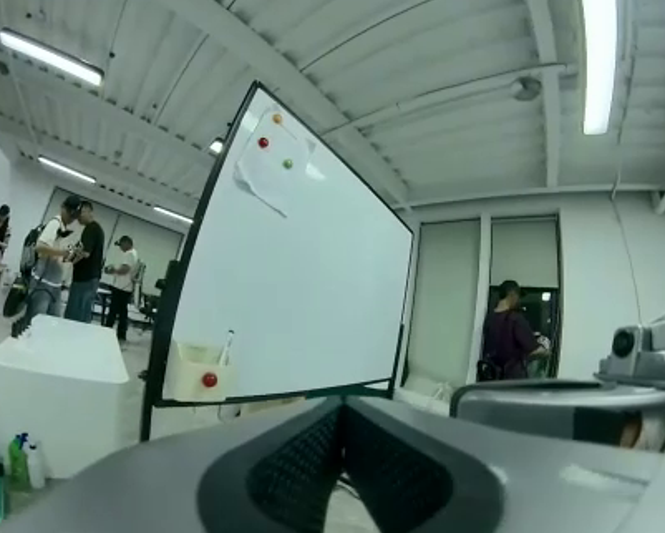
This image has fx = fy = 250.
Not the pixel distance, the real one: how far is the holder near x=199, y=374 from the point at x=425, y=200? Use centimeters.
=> 293.8 centimeters
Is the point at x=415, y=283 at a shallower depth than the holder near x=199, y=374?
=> no
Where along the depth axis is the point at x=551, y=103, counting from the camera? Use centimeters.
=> 112.1 centimeters
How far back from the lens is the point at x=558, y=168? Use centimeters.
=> 160.4 centimeters
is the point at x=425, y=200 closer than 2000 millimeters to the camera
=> no
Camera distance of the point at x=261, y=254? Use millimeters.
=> 649 millimeters
